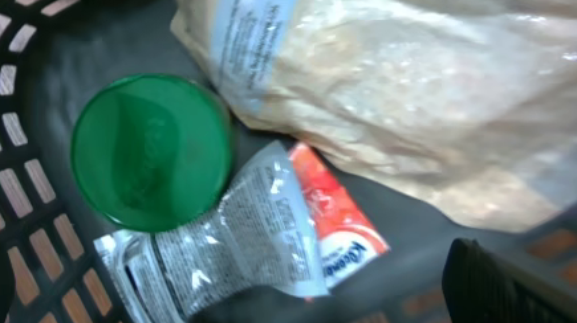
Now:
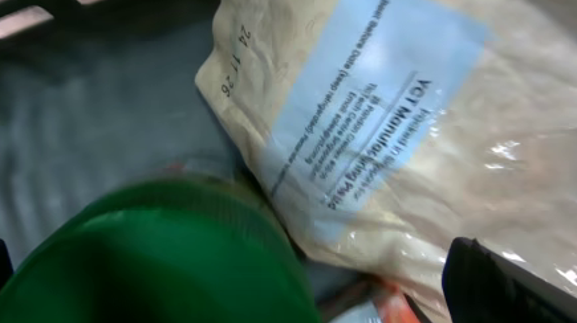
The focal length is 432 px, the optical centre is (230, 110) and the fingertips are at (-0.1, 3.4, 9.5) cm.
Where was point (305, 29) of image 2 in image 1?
out of view
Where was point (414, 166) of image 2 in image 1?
[281, 54]
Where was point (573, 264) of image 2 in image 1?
[378, 101]
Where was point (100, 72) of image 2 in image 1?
[112, 31]
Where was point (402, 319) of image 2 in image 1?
[301, 154]
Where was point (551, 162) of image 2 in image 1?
[347, 42]
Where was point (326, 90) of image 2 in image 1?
[229, 18]
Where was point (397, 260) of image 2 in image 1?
[296, 119]
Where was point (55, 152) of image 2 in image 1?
[91, 86]
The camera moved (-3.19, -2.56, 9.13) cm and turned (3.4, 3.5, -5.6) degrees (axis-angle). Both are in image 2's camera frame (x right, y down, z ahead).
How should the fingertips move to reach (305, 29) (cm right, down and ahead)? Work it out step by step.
Match in image 1: out of view, so can't triangulate
Estimated depth ~ 10.4 cm
Right of the camera = (x - centre x) * depth / focal length = (305 - 230) * 10.4 / 432 = 1.8 cm
Down from the camera = (y - centre y) * depth / focal length = (29 - 110) * 10.4 / 432 = -1.9 cm
Offset = (right, down, depth) - fingertips = (1.8, -1.9, 10.4) - (-0.1, 3.4, 9.5) = (1.9, -5.3, 0.9) cm
Would the fingertips close on that exact spot? no
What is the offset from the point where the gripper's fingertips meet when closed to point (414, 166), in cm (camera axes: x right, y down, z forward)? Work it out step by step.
Match in image 1: (281, 54)
Lens distortion: small
Without the rotation = (281, 54) rotated by (-3.4, -3.5, 5.6) degrees = (258, 84)
Disparity in x = 258 - 414 = -156 px
Pixels from centre = 258 - 230 = 28 px
Depth = (focal length * move right - pixels from centre * move ahead) / disparity = (432 * (-3.19) - 28 * 9.13) / (-156) = (-1378.08 - 255.64) / (-156) = -1633.72 / (-156) = 10.5 cm
Right of the camera = (x - centre x) * depth / focal length = (414 - 230) * 10.5 / 432 = 4.5 cm
Down from the camera = (y - centre y) * depth / focal length = (166 - 110) * 10.5 / 432 = 1.4 cm
Offset = (right, down, depth) - fingertips = (4.5, 1.4, 10.5) - (-0.1, 3.4, 9.5) = (4.6, -2.0, 1.0) cm
Would the fingertips close on that exact spot? no
